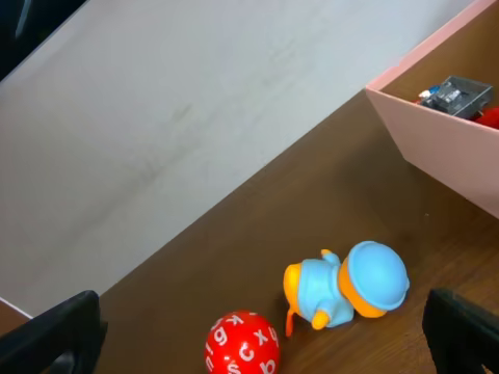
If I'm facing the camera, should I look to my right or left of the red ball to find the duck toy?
left
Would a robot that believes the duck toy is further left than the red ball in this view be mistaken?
yes
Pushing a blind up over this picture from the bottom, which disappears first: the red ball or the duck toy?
the red ball
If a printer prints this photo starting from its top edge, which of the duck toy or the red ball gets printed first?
the duck toy
